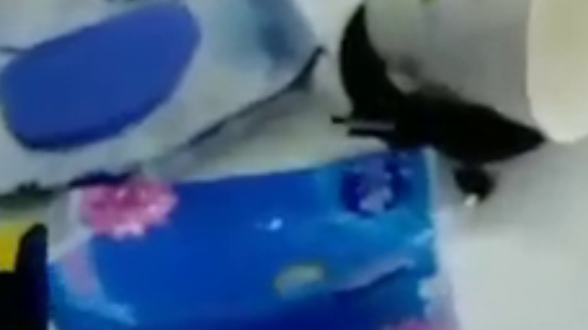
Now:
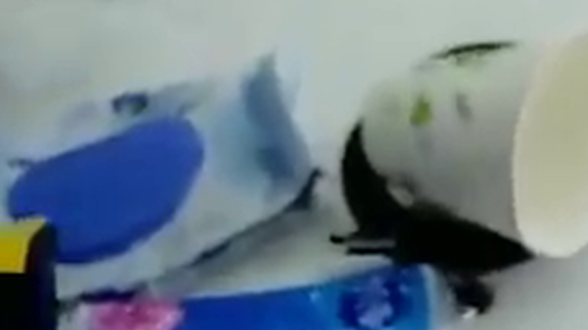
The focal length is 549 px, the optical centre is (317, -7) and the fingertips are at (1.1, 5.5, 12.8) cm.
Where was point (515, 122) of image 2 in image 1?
out of view
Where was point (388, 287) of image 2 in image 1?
[389, 170]
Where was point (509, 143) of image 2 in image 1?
[523, 18]
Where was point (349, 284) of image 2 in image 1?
[351, 166]
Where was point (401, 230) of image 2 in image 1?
[399, 116]
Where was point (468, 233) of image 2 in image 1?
[471, 116]
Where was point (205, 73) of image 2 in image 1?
out of view
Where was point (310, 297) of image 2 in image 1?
[310, 179]
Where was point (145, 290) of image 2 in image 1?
[139, 172]
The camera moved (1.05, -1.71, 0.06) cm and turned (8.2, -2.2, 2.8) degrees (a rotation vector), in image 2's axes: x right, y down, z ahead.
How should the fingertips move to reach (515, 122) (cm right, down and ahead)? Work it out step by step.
Match in image 1: out of view, so can't triangulate
Estimated depth: about 13.6 cm
Right of the camera: about 5.3 cm
Down from the camera: about 3.4 cm
From the fingertips = (right, down, depth) - fingertips = (5.3, 3.4, 13.6) - (1.1, 5.5, 12.8) = (4.2, -2.1, 0.8) cm
Would the fingertips close on that exact spot? no
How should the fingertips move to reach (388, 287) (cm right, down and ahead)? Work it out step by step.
Match in image 1: (389, 170)
Lens distortion: too large to triangulate
Estimated depth: about 16.7 cm
Right of the camera: about 2.4 cm
Down from the camera: about 10.0 cm
From the fingertips = (right, down, depth) - fingertips = (2.4, 10.0, 16.7) - (1.1, 5.5, 12.8) = (1.3, 4.5, 3.9) cm
Would the fingertips close on that exact spot? no
